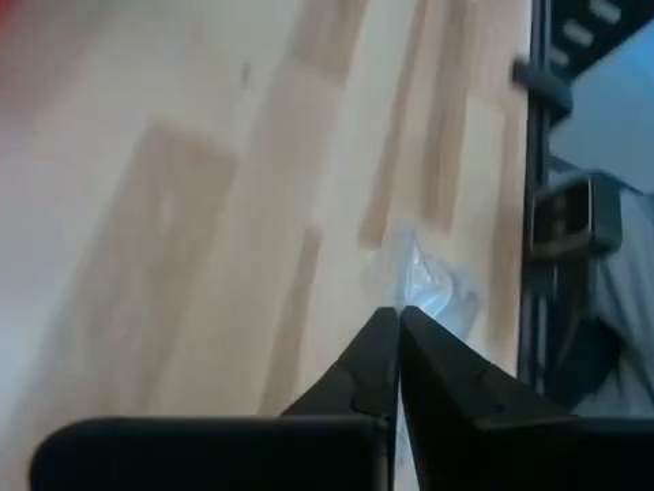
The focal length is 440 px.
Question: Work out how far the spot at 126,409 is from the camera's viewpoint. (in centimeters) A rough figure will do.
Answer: 19 cm from the camera.

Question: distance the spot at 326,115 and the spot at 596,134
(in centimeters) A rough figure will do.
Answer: ~188 cm

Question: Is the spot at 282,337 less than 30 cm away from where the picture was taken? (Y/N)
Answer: Y

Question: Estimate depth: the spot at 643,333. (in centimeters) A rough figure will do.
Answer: Depth: 59 cm.

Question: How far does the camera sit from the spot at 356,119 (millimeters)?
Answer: It's 270 mm away.

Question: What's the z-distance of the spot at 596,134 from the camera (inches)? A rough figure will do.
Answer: Roughly 68 in.

